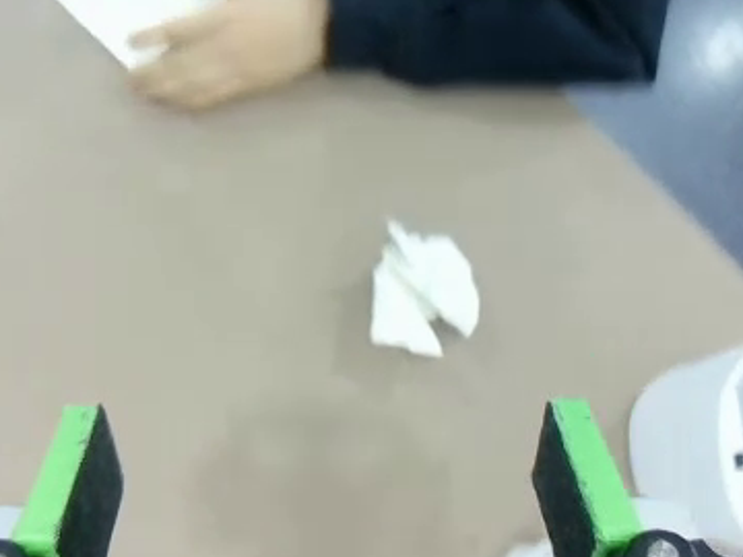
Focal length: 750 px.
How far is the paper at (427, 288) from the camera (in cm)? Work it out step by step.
Actual size ≈ 8.6 cm
Opposite edges: (412, 351), (441, 235)
Size in pixels = sqrt((441 - 412)^2 + (351 - 235)^2) = 120 px
Distance = focal length * actual size / size in pixels = 750 * 8.6 / 120 = 53.8 cm
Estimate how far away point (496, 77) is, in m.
0.559
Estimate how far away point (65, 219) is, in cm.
51.8
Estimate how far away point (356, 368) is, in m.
0.512
